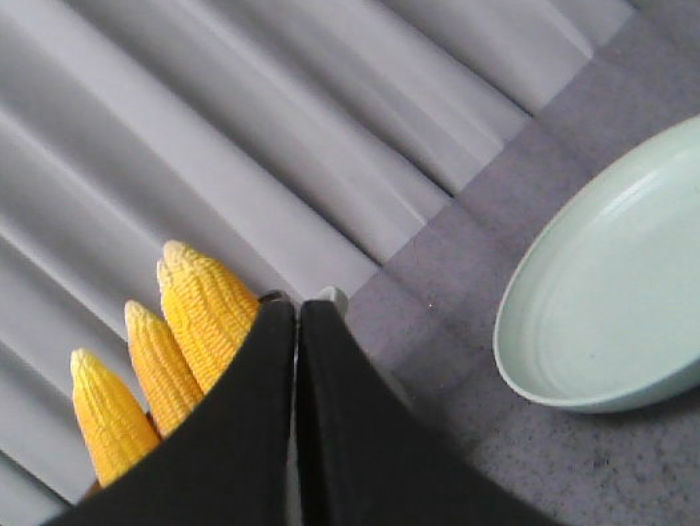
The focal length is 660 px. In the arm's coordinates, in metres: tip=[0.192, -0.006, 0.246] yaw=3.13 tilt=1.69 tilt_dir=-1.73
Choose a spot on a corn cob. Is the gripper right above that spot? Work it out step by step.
Corn cob: pixel (119, 436)
Going straight down, the gripper lands: below the picture
Gap right in the picture ≈ -0.246 m
Gap up in the picture ≈ 0.329 m
Picture right, in the arm's axes = (cos(yaw), sin(yaw)) = (cos(3.13), sin(3.13)) = (-1.000, 0.012)
Picture up, in the arm's axes = (-sin(yaw), cos(yaw)) = (-0.012, -1.000)
Move = gap right * picture right + gap up * picture up = -0.246 * (-1.000, 0.012) + 0.329 * (-0.012, -1.000) = (0.242, -0.332) m
New position = tip + move = (0.192, -0.006) + (0.242, -0.332) = (0.434, -0.338) m
Distance to move = sqrt(0.242^2 + (-0.332)^2) = 0.411 m
Lined up (within 0.02 m)? 0.411 >= 0.02, so no
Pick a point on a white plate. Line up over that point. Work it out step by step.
White plate: pixel (610, 320)
Going straight down, the gripper lands: below the picture
Gap right in the picture ≈ 0.045 m
Gap up in the picture ≈ 0.227 m
Picture right, in the arm's axes = (cos(yaw), sin(yaw)) = (cos(3.13), sin(3.13)) = (-1.000, 0.012)
Picture up, in the arm's axes = (-sin(yaw), cos(yaw)) = (-0.012, -1.000)
Move = gap right * picture right + gap up * picture up = 0.045 * (-1.000, 0.012) + 0.227 * (-0.012, -1.000) = (-0.048, -0.226) m
New position = tip + move = (0.192, -0.006) + (-0.048, -0.226) = (0.144, -0.232) m
Distance to move = sqrt((-0.048)^2 + (-0.226)^2) = 0.231 m
Lined up before moving (within 0.02 m)? 0.231 >= 0.02, so no
